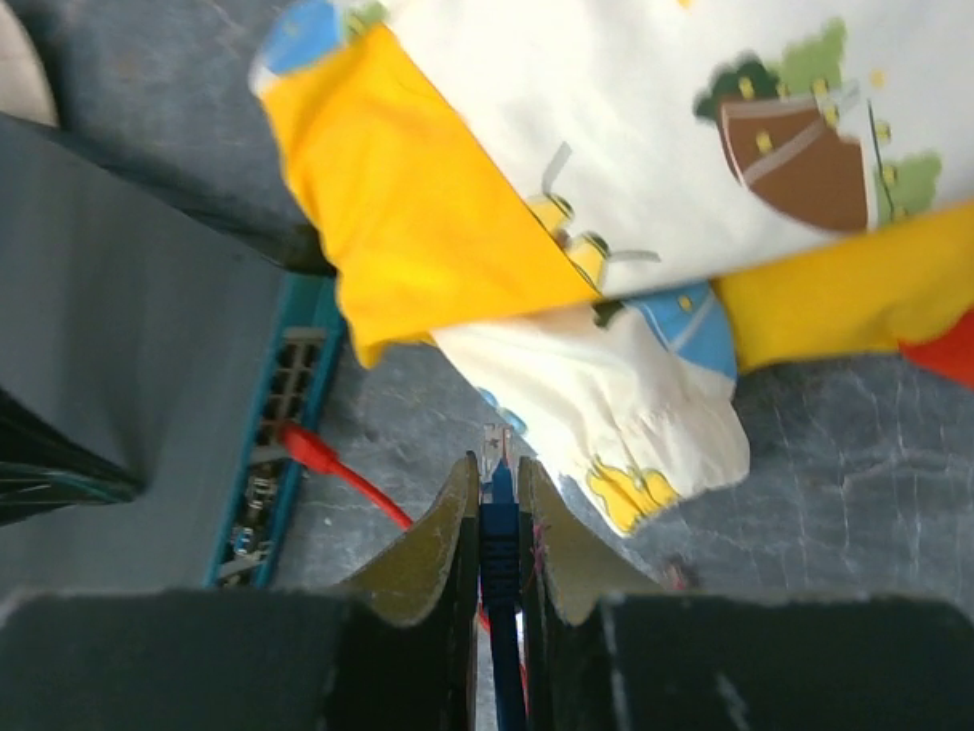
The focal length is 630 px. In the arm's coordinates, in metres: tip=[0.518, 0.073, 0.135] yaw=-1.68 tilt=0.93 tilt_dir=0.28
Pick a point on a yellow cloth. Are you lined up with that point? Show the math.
Yellow cloth: at (888, 287)
Where the gripper would land if lowered straight down: (603, 441)
Offset right in the image ~ 0.086 m
Offset up in the image ~ 0.050 m
Image right, in the arm's axes = (cos(yaw), sin(yaw)) = (cos(-1.68), sin(-1.68)) = (-0.109, -0.994)
Image up, in the arm's axes = (-sin(yaw), cos(yaw)) = (0.994, -0.109)
Move = offset right * image right + offset up * image up = 0.086 * (-0.109, -0.994) + 0.050 * (0.994, -0.109) = (0.040, -0.091) m
New position = tip + move = (0.518, 0.073) + (0.040, -0.091) = (0.558, -0.018) m
Distance to move = sqrt(0.040**2 + (-0.091)**2) = 0.099 m
Lined up (within 0.02 m)? 0.099 >= 0.02, so no
